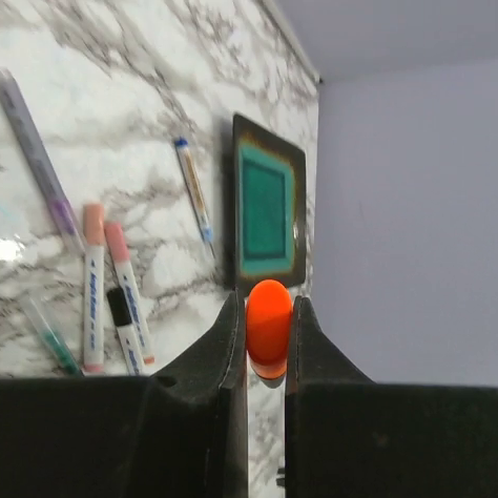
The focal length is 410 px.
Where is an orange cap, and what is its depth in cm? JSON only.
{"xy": [269, 303], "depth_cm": 12.5}
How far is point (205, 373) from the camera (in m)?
0.081
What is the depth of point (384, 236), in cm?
75.8
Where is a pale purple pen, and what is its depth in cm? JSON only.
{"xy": [9, 97], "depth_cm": 24.0}
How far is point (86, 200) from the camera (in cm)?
29.9
